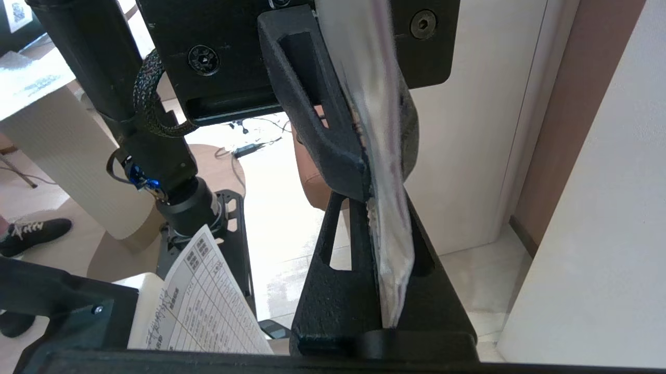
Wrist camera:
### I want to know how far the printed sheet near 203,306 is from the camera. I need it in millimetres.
I'd say 309 millimeters.

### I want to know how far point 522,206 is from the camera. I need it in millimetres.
I'd say 1005 millimeters.

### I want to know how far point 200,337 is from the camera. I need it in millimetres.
I'd say 297 millimeters.

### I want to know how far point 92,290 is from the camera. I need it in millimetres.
I'd say 212 millimeters.

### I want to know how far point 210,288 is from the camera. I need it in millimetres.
I'd say 322 millimeters.

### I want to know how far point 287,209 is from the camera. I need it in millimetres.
I'd say 1332 millimeters.

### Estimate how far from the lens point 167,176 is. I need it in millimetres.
Maybe 467 millimeters.

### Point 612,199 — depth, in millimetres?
I'd say 365 millimeters.

